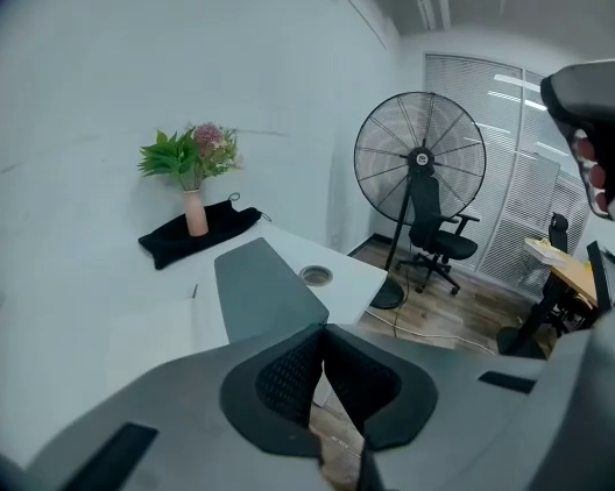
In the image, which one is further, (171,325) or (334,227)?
(334,227)

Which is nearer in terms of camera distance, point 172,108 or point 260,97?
point 172,108

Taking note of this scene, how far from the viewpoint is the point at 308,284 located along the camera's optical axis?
1.028ft

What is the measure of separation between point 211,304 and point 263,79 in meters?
0.766

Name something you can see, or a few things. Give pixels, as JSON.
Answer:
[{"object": "grey cover", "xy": [263, 285]}]

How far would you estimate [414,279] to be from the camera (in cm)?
145.0

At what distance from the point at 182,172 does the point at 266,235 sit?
0.919 feet

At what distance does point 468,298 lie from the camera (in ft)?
3.927

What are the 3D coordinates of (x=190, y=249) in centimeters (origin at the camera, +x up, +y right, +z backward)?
(-1.2, -28.0, -38.2)

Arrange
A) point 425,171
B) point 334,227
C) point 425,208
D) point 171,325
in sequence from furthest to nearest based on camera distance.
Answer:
point 334,227 > point 425,208 > point 425,171 > point 171,325

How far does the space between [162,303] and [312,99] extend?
98.0cm

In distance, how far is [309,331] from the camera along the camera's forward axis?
9.7cm

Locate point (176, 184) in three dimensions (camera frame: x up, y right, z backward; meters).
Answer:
(0.184, -0.406, -0.460)

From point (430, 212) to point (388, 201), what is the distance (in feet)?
0.955

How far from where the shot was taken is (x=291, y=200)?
873 millimetres

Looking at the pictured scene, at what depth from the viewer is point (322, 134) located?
85.8 centimetres

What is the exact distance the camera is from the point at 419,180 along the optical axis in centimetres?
90.3

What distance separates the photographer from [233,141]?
0.410 metres
